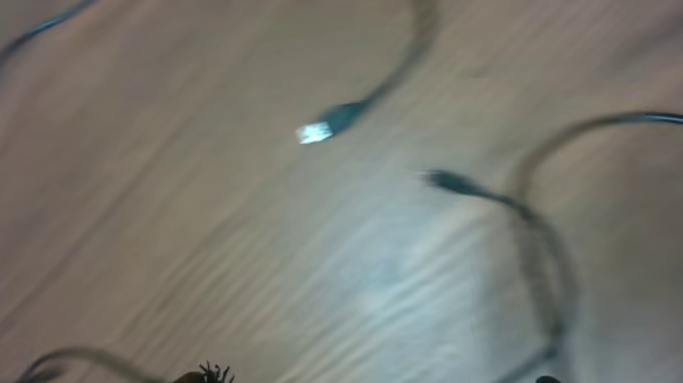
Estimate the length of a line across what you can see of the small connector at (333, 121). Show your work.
Real size: about 5.6 cm
Endpoints: (300, 141), (365, 103)
Apparent size = sqrt((365 - 300)^2 + (141 - 103)^2) = 75 px
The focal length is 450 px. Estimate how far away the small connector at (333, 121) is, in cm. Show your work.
Depth = focal length * real size / apparent size = 450 * 5.6 / 75 = 33.6 cm
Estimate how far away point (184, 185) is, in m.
0.36
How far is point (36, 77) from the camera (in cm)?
39.6
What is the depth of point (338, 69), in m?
0.33
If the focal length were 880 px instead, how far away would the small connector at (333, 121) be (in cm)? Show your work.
Depth = focal length * real size / apparent size = 880 * 5.6 / 75 = 65.7 cm
